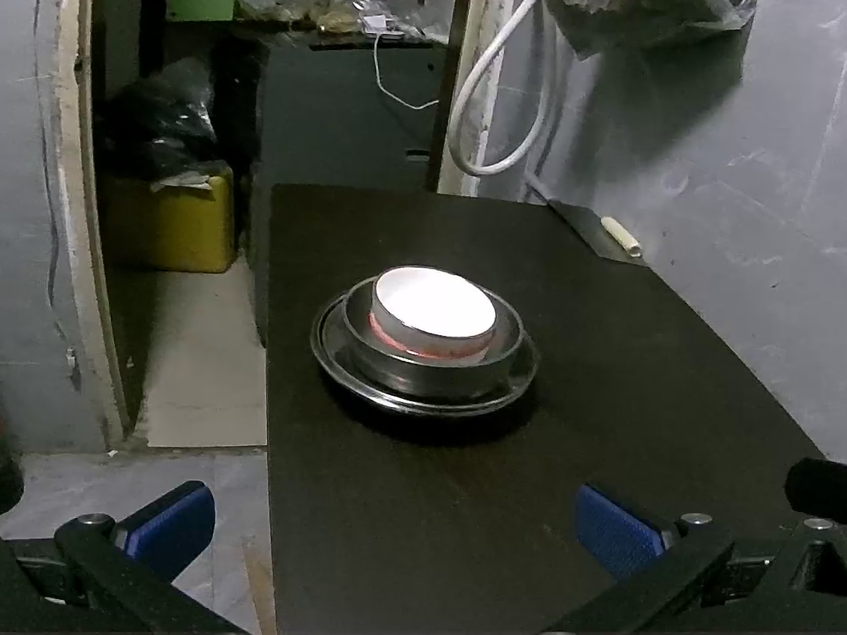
range to the small pale roll near (611, 225): 29.4 in.
the white bowl near (432, 313) real width: 3.3 in.
